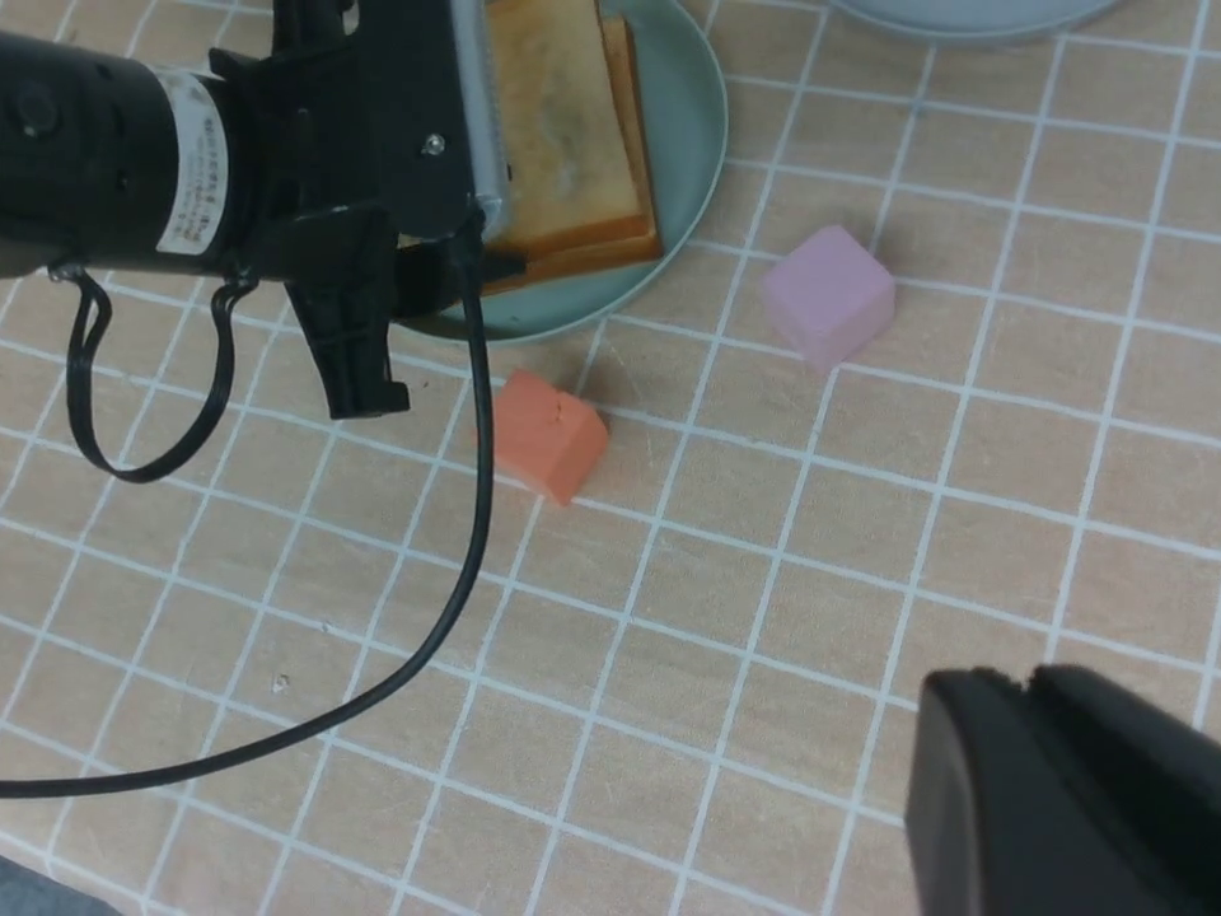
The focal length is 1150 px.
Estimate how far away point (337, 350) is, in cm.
36.7
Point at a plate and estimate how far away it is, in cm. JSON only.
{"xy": [532, 313], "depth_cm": 48.6}
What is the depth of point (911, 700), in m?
0.404
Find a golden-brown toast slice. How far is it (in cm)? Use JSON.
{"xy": [578, 201], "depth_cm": 44.4}
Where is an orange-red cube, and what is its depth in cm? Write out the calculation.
Pixel: (550, 424)
Edge pixels: (517, 477), (568, 395)
Apparent size = √((568 - 517)² + (477 - 395)²) = 97 px
Physical size ≈ 3.7 cm
Depth = focal length · physical size / apparent size = 1150 · 3.7 / 97 = 43.9 cm
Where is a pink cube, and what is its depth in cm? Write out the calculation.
Pixel: (826, 288)
Edge pixels: (783, 335), (875, 260)
Apparent size = √((875 - 783)² + (335 - 260)²) = 119 px
Physical size ≈ 4.2 cm
Depth = focal length · physical size / apparent size = 1150 · 4.2 / 119 = 40.6 cm
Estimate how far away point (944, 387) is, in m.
0.435
